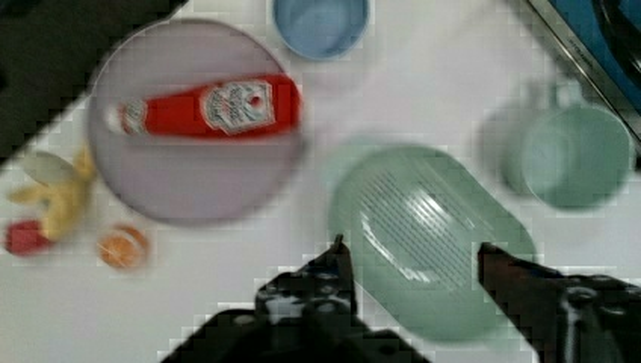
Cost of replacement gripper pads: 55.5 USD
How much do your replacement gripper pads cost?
The replacement gripper pads cost 55.5 USD.
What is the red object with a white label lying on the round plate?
A ketchup bottle
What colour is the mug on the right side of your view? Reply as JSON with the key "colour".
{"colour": "green"}
What's the as-the-crow-flies distance from pixel (x=457, y=229) to the strainer @ (x=428, y=233)? Reply in plain English.
Taking depth into account, pixel (x=457, y=229) and the strainer @ (x=428, y=233) are 35 millimetres apart.
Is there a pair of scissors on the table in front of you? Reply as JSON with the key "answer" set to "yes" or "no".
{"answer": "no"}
